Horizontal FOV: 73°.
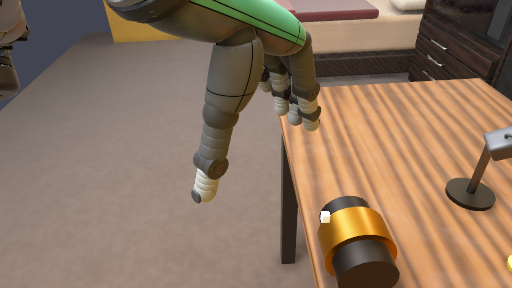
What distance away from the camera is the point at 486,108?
3.314 ft

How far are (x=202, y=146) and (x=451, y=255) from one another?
57.1cm

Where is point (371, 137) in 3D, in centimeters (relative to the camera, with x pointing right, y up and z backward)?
(30.1, 1.7, -90.8)

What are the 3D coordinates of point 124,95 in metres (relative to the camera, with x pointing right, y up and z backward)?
(-1.110, 0.409, -2.946)

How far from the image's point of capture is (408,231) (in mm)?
652

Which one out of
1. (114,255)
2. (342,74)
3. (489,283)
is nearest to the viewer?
(489,283)

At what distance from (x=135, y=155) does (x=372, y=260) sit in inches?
78.36

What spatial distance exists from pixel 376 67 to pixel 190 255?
7.310 ft

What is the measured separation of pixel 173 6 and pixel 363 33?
296.2 centimetres

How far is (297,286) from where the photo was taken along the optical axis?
1445 millimetres

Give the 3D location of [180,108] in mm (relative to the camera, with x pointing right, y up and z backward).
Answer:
(-590, 278, -2728)

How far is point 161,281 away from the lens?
4.871 ft

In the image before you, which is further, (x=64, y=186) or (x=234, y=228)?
(x=64, y=186)

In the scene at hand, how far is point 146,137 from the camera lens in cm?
240.5

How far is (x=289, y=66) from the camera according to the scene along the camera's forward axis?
0.274 m

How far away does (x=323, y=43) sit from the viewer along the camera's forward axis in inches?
113.24

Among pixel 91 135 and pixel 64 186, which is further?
pixel 91 135

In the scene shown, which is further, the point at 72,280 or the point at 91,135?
the point at 91,135

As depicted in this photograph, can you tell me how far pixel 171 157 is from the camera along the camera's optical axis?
7.238 ft

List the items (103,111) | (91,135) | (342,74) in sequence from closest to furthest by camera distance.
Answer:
1. (91,135)
2. (103,111)
3. (342,74)

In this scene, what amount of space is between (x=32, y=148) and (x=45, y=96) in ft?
2.723

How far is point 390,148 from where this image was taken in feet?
2.842

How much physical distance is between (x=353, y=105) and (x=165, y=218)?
1162 millimetres
